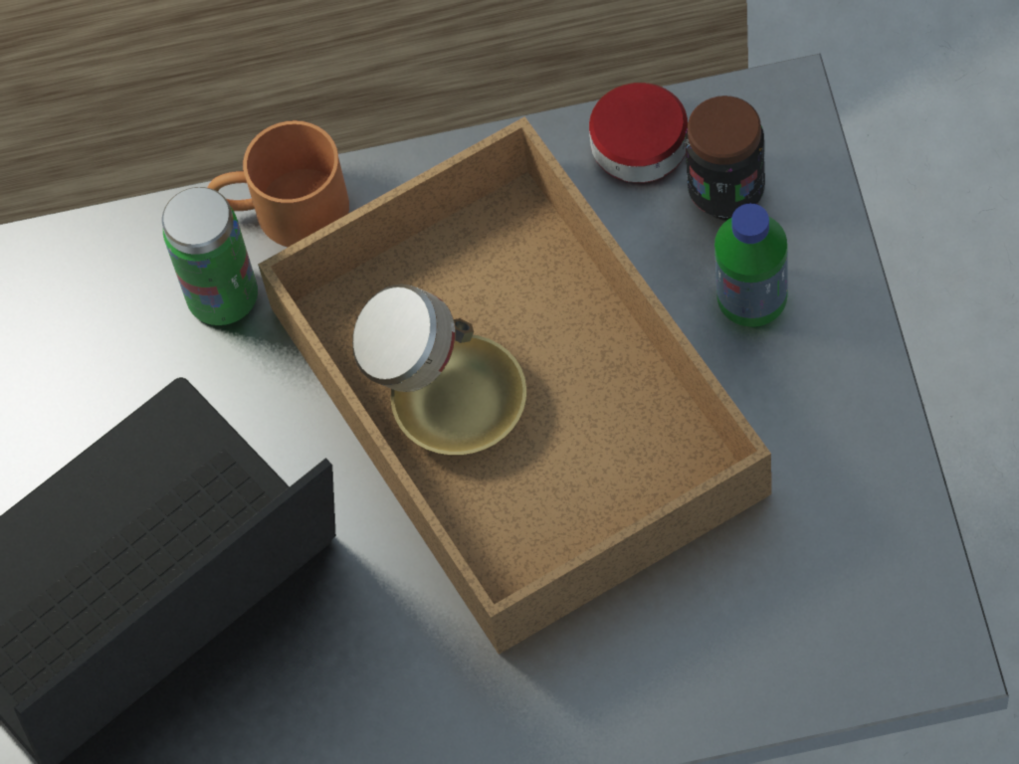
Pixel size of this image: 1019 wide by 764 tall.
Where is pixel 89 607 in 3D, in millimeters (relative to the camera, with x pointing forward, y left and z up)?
(2532, 341, -183)

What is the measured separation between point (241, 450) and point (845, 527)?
50.2cm

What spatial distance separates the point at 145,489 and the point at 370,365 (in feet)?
0.700

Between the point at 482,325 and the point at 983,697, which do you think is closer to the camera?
the point at 983,697

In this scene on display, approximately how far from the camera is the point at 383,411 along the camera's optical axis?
260.4cm

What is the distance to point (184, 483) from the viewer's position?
8.451 feet

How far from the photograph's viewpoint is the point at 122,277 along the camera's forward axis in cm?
268.8

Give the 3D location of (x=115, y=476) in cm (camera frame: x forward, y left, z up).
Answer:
(258.6, 32.6, -7.8)

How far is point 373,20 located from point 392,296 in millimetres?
683

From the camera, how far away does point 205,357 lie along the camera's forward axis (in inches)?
104.12

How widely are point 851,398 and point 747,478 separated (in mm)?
141

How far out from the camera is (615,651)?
2.490m

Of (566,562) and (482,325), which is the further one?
(482,325)

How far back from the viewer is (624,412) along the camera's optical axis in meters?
2.585

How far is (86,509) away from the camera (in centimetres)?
257.3

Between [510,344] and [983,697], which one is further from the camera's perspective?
[510,344]

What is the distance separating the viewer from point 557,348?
2.618m
